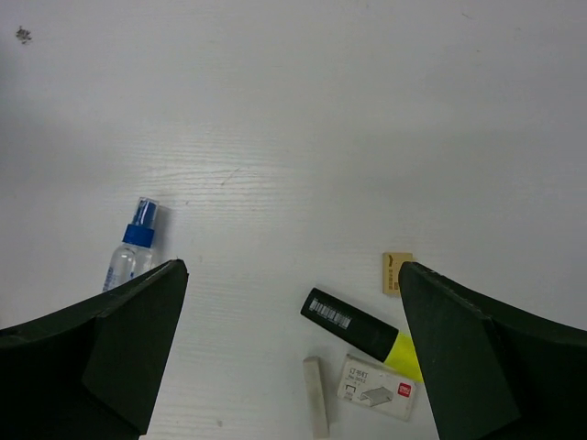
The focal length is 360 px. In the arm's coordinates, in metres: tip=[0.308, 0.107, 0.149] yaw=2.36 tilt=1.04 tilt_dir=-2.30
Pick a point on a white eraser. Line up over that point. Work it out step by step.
White eraser: at (371, 385)
Going straight down, the gripper lands at: (310, 277)
Offset right in the picture: about 0.044 m
Offset up in the picture: about -0.079 m
Picture right, in the arm's axes = (cos(yaw), sin(yaw)) = (cos(2.36), sin(2.36)) = (-0.710, 0.704)
Picture up, in the arm's axes = (-sin(yaw), cos(yaw)) = (-0.704, -0.710)
Move = offset right * picture right + offset up * picture up = 0.044 * (-0.710, 0.704) + (-0.079) * (-0.704, -0.710) = (0.024, 0.087) m
Goal = tip + move = (0.308, 0.107) + (0.024, 0.087) = (0.332, 0.194) m
Length of the move = sqrt(0.024^2 + 0.087^2) = 0.090 m
Lined up already (within 0.02 m)? 0.090 >= 0.02, so no
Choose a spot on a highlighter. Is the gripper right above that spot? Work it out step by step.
Highlighter: at (373, 336)
Going straight down, the gripper lands at: (310, 277)
Offset right in the picture: about 0.047 m
Offset up in the picture: about -0.044 m
Picture right, in the arm's axes = (cos(yaw), sin(yaw)) = (cos(2.36), sin(2.36)) = (-0.710, 0.704)
Picture up, in the arm's axes = (-sin(yaw), cos(yaw)) = (-0.704, -0.710)
Move = offset right * picture right + offset up * picture up = 0.047 * (-0.710, 0.704) + (-0.044) * (-0.704, -0.710) = (-0.002, 0.064) m
Goal = tip + move = (0.308, 0.107) + (-0.002, 0.064) = (0.306, 0.171) m
Length of the move = sqrt((-0.002)^2 + 0.064^2) = 0.064 m
Lined up (within 0.02 m)? 0.064 >= 0.02, so no
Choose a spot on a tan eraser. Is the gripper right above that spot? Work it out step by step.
Tan eraser: at (392, 263)
Going straight down, the gripper lands at: (310, 277)
Offset right in the picture: about 0.064 m
Offset up in the picture: about 0.010 m
Picture right, in the arm's axes = (cos(yaw), sin(yaw)) = (cos(2.36), sin(2.36)) = (-0.710, 0.704)
Picture up, in the arm's axes = (-sin(yaw), cos(yaw)) = (-0.704, -0.710)
Move = offset right * picture right + offset up * picture up = 0.064 * (-0.710, 0.704) + 0.010 * (-0.704, -0.710) = (-0.052, 0.038) m
Goal = tip + move = (0.308, 0.107) + (-0.052, 0.038) = (0.256, 0.145) m
Length of the move = sqrt((-0.052)^2 + 0.038^2) = 0.064 m
Lined up (within 0.02 m)? 0.064 >= 0.02, so no
